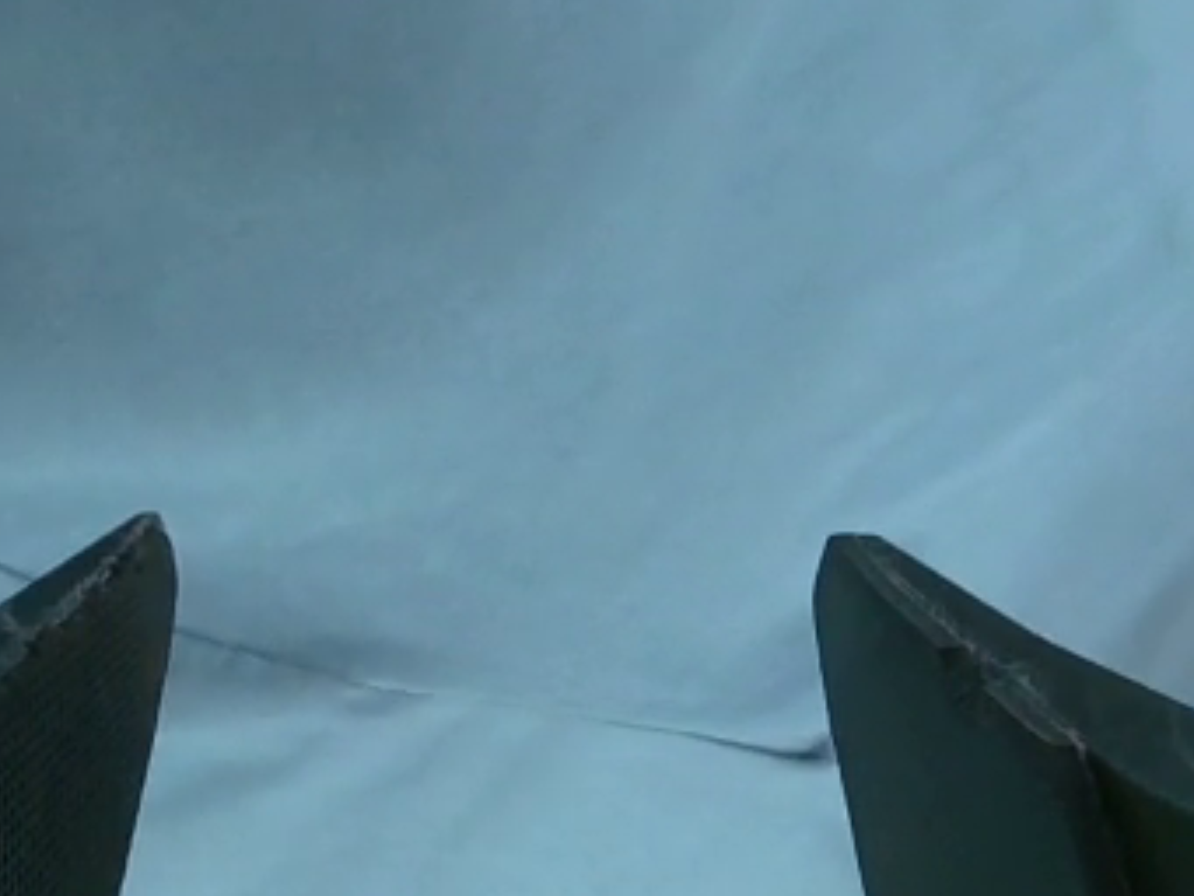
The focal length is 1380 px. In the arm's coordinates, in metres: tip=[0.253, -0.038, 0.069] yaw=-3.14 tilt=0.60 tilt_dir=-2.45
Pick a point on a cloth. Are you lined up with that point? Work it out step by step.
Cloth: at (526, 78)
Where the gripper would land if lowered straight down: (307, 317)
Error right in the image ≈ 0.034 m
Error up in the image ≈ 0.030 m
Image right, in the arm's axes = (cos(yaw), sin(yaw)) = (cos(-3.14), sin(-3.14)) = (-1.000, -0.002)
Image up, in the arm's axes = (-sin(yaw), cos(yaw)) = (0.002, -1.000)
Move = error right * image right + error up * image up = 0.034 * (-1.000, -0.002) + 0.030 * (0.002, -1.000) = (-0.034, -0.030) m
New position = tip + move = (0.253, -0.038) + (-0.034, -0.030) = (0.219, -0.068) m
Distance to move = sqrt((-0.034)^2 + (-0.030)^2) = 0.045 m
Lined up (within 0.02 m)? 0.045 >= 0.02, so no
